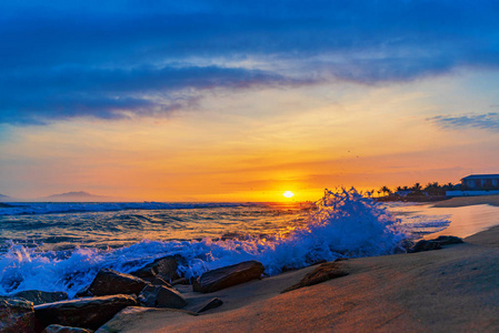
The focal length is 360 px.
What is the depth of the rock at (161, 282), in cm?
666.4
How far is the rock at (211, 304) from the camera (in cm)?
482.8
